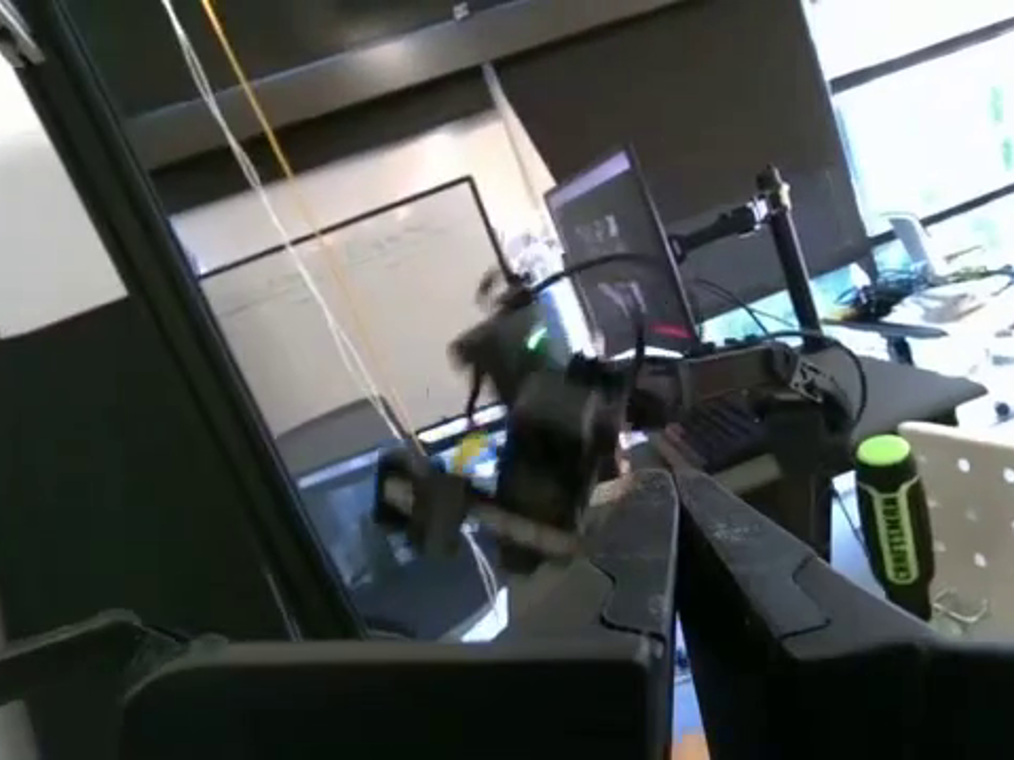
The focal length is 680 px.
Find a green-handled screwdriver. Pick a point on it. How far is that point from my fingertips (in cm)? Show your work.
Where the fingertips would meet: at (676, 498), depth ≈ 10.9 cm
Green-handled screwdriver: at (890, 497), depth ≈ 29.0 cm
Ahead = object depth - fingertip depth = 29.0 - 10.9 = 18.1 cm
Right of the fingertips ≈ 10.9 cm
Down from the fingertips ≈ 3.0 cm
Distance = √(ahead² + right² + down²) = √(18.1² + 10.9² + 3.0²) = 21.3 cm
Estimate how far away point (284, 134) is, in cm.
284.9
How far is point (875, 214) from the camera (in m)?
3.477
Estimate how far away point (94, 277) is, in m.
2.528
